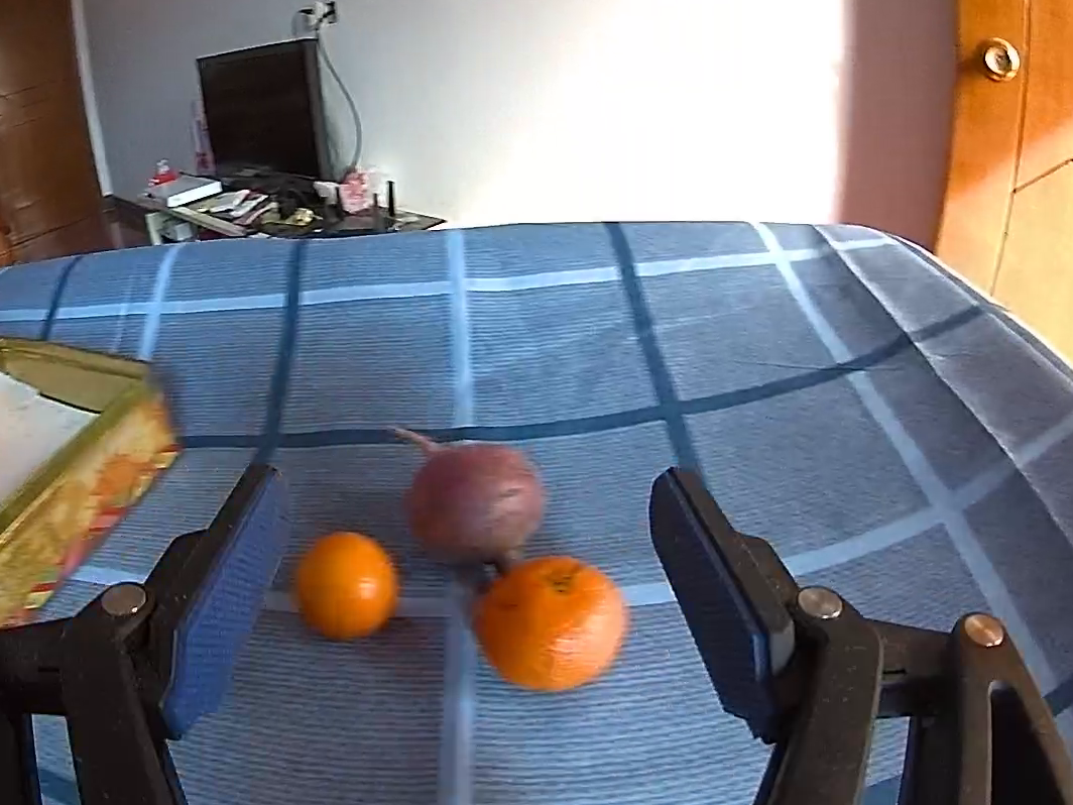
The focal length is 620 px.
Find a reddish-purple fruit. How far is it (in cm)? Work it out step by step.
Position in the image: (473, 501)
Edges: (406, 493), (542, 515)
Span in pixels = sqrt((542 - 406)**2 + (515 - 493)**2) = 138 px
True span ~ 5.2 cm
Distance = focal length * true span / span in pixels = 620 * 5.2 / 138 = 23.4 cm
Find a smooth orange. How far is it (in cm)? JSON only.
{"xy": [345, 584], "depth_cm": 19.3}
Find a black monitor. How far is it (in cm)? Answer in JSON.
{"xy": [260, 97], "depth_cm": 185.6}
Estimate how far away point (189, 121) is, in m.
2.638
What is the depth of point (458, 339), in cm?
35.1
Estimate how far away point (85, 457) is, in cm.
23.5
